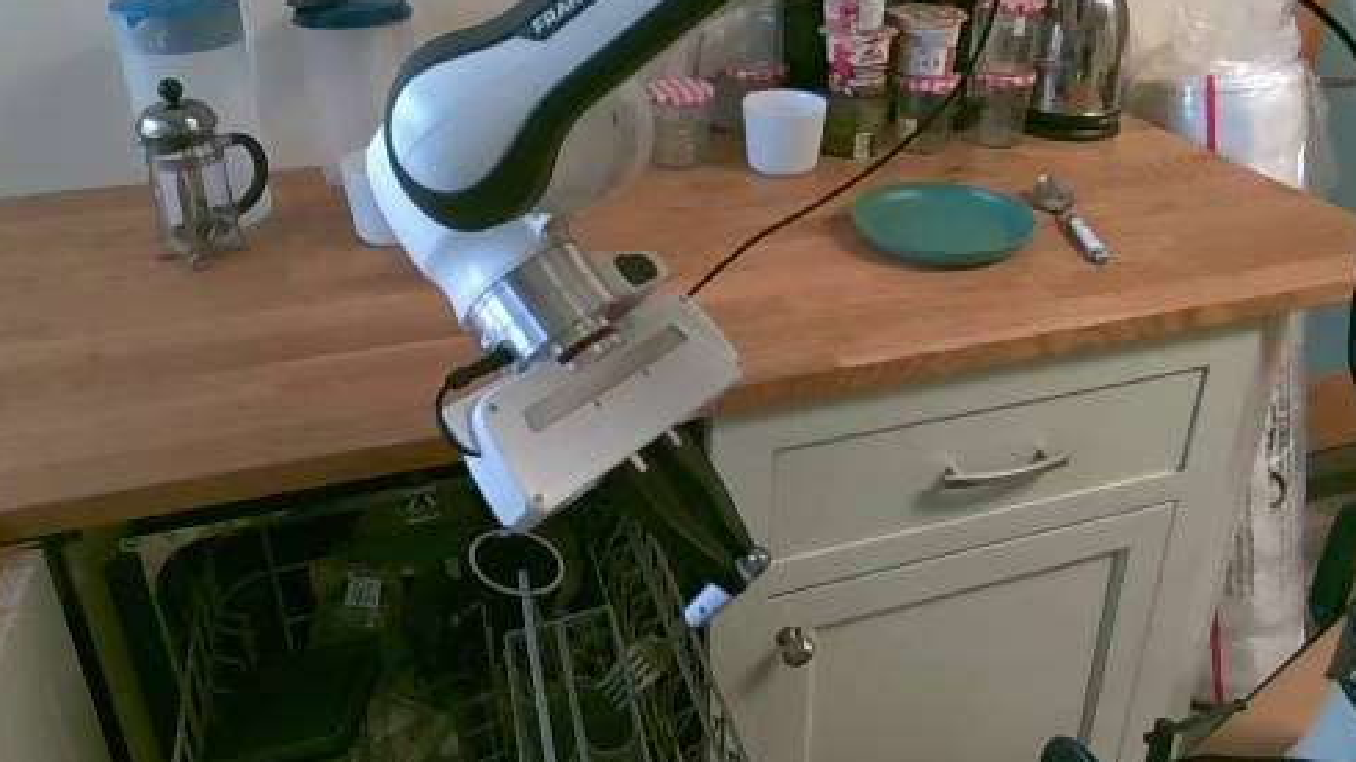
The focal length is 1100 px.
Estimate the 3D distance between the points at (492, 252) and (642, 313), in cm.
10.3
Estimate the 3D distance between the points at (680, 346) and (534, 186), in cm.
18.7
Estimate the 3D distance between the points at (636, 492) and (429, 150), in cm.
23.8
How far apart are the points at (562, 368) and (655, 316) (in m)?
0.085
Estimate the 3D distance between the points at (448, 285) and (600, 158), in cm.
13.1
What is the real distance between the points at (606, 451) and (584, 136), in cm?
18.0
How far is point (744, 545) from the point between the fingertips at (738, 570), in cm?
1.6
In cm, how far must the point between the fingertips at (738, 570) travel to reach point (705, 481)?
5.5
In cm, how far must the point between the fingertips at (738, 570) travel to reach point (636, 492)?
7.6
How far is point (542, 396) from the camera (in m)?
0.631
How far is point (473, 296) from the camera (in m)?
0.652
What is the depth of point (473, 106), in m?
0.542
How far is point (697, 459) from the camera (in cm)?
66.7
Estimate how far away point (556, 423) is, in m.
0.622
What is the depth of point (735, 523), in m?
0.655
